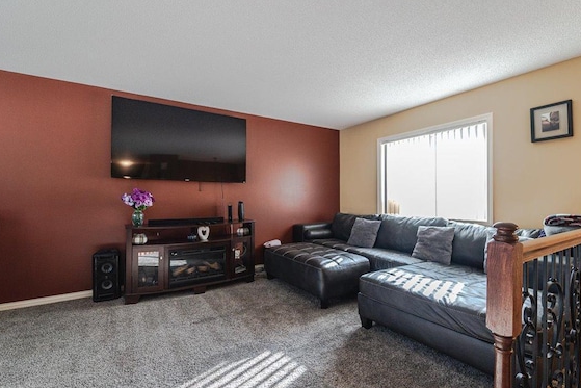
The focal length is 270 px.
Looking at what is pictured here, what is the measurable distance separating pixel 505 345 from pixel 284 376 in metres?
1.30

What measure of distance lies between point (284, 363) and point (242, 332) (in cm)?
58

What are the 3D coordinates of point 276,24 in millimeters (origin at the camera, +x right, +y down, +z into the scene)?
(-102, -1279, 2056)

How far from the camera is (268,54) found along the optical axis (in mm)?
2484

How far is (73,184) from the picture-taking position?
3.06 meters

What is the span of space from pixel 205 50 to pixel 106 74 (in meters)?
1.27

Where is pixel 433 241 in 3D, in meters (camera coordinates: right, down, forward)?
(1.65, 0.55, 3.12)

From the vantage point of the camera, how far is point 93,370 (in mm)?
1786

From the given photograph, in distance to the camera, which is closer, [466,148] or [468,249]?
[468,249]

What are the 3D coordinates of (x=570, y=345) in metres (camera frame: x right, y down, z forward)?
(1.36, 0.74, 1.33)

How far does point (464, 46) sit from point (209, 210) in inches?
136

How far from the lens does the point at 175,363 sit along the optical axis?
1878 millimetres

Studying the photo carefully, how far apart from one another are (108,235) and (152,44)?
223 centimetres

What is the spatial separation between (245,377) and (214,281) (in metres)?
1.79

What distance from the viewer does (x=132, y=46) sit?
2.34 meters

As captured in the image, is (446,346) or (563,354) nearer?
(563,354)

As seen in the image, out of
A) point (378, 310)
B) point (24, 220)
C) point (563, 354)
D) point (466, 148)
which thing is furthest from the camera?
point (466, 148)

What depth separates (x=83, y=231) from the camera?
3.10 meters

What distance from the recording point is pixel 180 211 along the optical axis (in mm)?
3692

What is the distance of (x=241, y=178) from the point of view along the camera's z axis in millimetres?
4061

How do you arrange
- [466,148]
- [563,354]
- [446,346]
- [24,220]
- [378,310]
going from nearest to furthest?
[563,354]
[446,346]
[378,310]
[24,220]
[466,148]

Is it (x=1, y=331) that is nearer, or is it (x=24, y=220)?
(x=1, y=331)

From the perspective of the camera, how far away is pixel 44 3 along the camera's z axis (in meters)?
1.83
